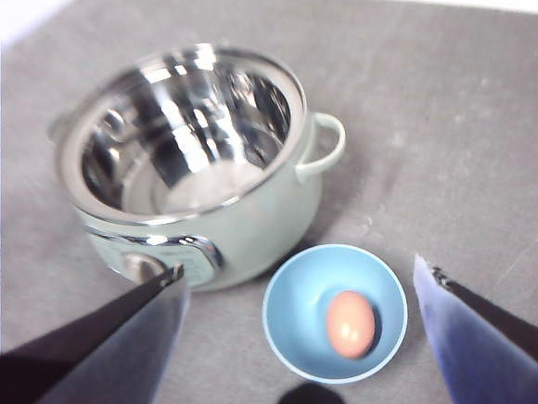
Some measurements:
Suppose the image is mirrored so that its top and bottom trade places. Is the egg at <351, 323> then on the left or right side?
right
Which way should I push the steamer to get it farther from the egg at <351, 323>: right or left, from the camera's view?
left
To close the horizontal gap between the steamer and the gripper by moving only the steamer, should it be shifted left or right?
right
